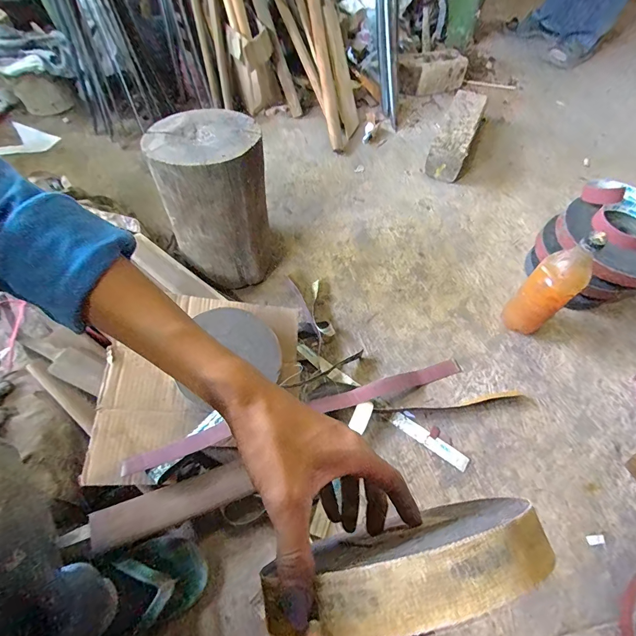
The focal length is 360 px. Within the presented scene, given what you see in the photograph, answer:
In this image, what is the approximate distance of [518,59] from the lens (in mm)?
1470

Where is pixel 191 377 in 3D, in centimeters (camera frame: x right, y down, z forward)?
(-8.2, 3.9, 23.1)

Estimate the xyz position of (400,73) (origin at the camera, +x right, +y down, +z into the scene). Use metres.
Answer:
(0.289, -0.854, 1.254)

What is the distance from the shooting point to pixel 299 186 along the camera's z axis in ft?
3.444

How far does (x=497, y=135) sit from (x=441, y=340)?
0.848 metres

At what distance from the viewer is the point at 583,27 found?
4.795 feet

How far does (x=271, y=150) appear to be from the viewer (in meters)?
1.123

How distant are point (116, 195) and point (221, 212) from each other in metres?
0.467

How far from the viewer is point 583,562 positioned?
58.3cm

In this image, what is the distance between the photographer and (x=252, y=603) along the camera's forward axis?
21.48 inches

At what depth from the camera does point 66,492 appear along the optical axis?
531 millimetres

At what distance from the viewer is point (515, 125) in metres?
1.231

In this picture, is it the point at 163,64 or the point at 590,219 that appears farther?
the point at 163,64

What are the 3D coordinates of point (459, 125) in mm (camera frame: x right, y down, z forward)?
(403, -547, 1020)

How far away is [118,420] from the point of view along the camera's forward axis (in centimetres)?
58.2

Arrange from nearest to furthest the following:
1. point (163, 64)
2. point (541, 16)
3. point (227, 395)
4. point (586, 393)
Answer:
point (227, 395), point (586, 393), point (163, 64), point (541, 16)

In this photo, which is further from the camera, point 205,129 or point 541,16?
point 541,16

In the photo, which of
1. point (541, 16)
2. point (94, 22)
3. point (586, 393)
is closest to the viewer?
point (586, 393)

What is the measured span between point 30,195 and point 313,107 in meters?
1.238

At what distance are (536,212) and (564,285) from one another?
0.469 metres

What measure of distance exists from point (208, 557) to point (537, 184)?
1.248 m

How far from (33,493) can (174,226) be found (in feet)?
1.652

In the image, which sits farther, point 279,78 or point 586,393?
point 279,78
